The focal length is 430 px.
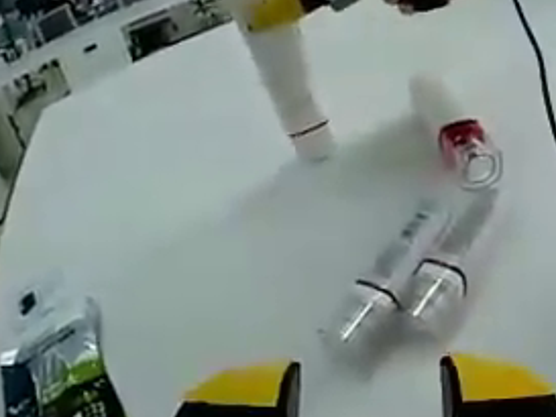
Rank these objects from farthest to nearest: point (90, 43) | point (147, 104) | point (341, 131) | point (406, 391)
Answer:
point (90, 43)
point (147, 104)
point (341, 131)
point (406, 391)

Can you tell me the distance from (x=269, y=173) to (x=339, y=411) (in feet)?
0.792

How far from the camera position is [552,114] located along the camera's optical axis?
1.142 feet

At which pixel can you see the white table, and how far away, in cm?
[161,241], 36.4 cm

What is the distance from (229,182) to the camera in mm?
409

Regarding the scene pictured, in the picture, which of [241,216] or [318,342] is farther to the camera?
[241,216]

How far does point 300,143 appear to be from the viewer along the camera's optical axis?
39.4cm

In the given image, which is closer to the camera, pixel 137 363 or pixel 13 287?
pixel 137 363

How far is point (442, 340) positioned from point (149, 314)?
0.199 m

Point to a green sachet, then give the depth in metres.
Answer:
(68, 391), 0.256 metres

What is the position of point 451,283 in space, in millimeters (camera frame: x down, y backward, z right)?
(45, -232, 98)

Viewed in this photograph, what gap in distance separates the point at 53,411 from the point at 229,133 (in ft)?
1.160

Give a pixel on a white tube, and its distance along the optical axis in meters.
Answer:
[290,82], 0.369 meters

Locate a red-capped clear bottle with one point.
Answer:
(463, 135)

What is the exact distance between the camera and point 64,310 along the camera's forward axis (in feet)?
1.059

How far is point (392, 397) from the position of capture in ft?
0.657

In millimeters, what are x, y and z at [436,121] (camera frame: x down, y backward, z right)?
(-85, -394, 154)

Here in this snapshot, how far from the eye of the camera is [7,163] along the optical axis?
2.797m

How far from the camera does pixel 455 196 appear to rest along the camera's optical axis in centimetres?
29.4

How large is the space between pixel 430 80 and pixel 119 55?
217.2 centimetres

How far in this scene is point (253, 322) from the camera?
26.8 cm
